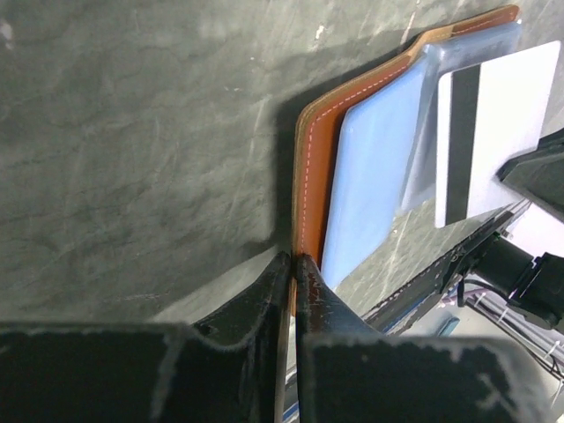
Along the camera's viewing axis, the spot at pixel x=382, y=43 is 134 millimetres out.
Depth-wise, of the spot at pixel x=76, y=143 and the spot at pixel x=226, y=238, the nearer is the spot at pixel x=76, y=143.
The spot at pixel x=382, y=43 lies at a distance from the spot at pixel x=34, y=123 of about 111 millimetres.
